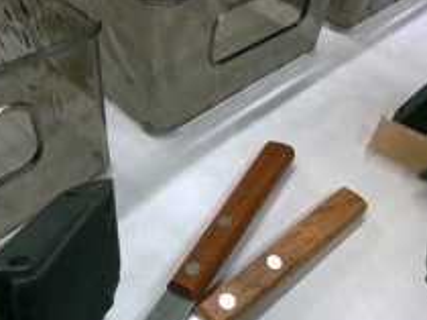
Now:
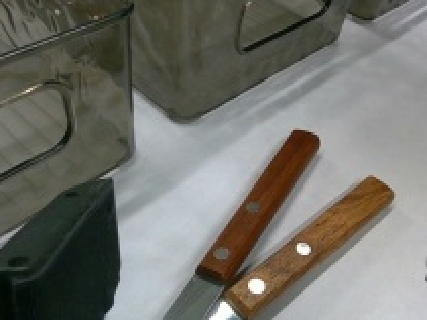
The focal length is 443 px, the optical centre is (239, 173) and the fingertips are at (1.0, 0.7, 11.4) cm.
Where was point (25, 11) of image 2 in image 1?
out of view
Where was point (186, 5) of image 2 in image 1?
[156, 21]
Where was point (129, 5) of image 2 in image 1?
[96, 24]
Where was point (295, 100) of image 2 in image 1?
[271, 110]
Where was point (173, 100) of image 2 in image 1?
[149, 113]
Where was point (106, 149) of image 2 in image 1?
[81, 164]
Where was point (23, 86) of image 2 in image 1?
out of view
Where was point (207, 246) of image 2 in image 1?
[179, 262]
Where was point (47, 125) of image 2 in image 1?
[22, 140]
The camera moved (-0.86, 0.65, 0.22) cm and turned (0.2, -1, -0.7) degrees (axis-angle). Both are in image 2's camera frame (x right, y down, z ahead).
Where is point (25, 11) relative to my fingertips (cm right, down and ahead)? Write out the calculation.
In image 1: out of view, so can't triangulate
Depth ≈ 22.0 cm
Right of the camera ≈ -10.8 cm
Down from the camera ≈ -8.1 cm
Offset = (right, down, depth) − fingertips = (-10.8, -8.1, 22.0) − (1.0, 0.7, 11.4) = (-11.8, -8.8, 10.6) cm
Is that point where the fingertips would close? no
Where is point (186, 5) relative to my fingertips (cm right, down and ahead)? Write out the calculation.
In image 1: (156, 21)
Lens distortion: small
Corrected for the turn = (156, 21) rotated by (-0.2, 1, 0.7) degrees = (166, 22)
Disparity in x = 166 − 186 = -20 px
Pixels from centre = 166 − 239 = -73 px
Depth = (focal length × move right − pixels from centre × move ahead) / disparity = (443 × (-0.86) − (-73) × 0.22) / (-20) = (-380.98 − (-16.06)) / (-20) = -364.92 / (-20) = 18.2 cm
Right of the camera = (x − centre x) × depth / focal length = (186 − 239) × 18.2 / 443 = -2.2 cm
Down from the camera = (y − centre y) × depth / focal length = (5 − 173) × 18.2 / 443 = -6.9 cm
Offset = (right, down, depth) − fingertips = (-2.2, -6.9, 18.2) − (1.0, 0.7, 11.4) = (-3.2, -7.6, 6.8) cm
Is that point where the fingertips would close? no
